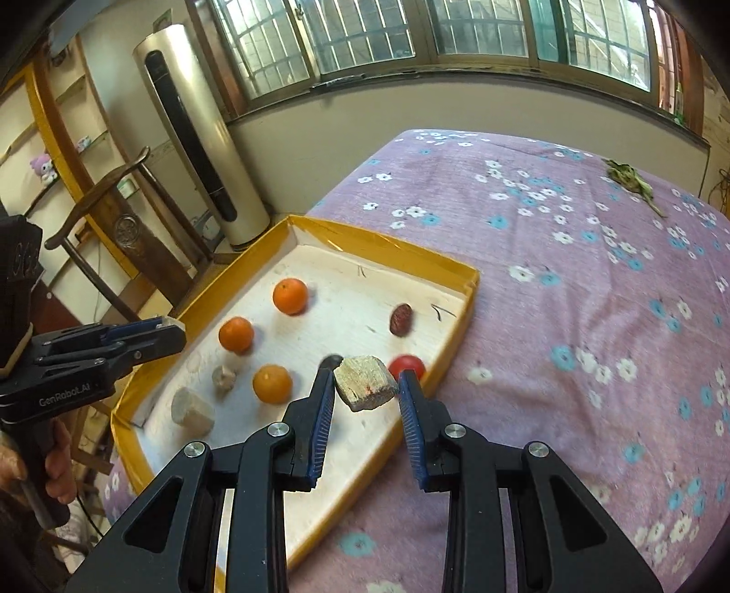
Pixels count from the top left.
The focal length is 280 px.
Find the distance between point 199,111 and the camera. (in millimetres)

1153 millimetres.

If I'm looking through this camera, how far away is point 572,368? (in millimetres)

171 millimetres.

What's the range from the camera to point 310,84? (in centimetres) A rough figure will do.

119 centimetres.

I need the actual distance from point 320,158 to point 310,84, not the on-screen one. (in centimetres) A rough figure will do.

47 centimetres.

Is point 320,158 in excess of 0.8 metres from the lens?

Yes.

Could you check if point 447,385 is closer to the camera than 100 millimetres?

No.

